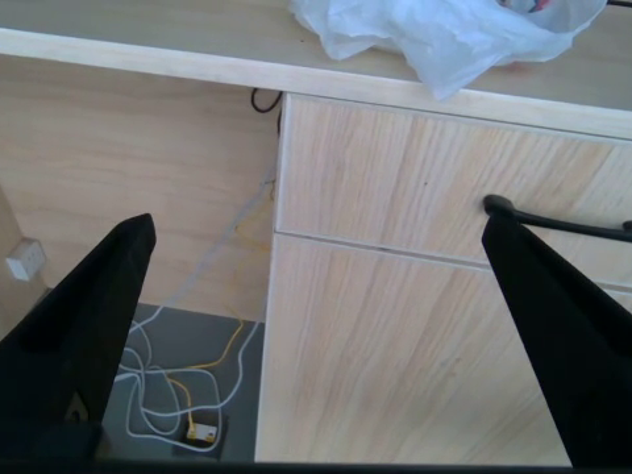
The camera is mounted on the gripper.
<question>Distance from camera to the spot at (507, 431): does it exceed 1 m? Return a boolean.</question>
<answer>False</answer>
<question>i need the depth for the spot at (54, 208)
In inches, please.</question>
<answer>That's 41.7 in.</answer>
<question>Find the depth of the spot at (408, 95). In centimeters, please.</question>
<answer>It's about 28.5 cm away.</answer>
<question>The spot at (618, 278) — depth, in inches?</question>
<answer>About 14.6 in from the camera.</answer>
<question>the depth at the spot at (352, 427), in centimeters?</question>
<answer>I'd estimate 60.9 cm.</answer>
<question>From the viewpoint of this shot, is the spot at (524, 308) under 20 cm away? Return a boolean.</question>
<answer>True</answer>
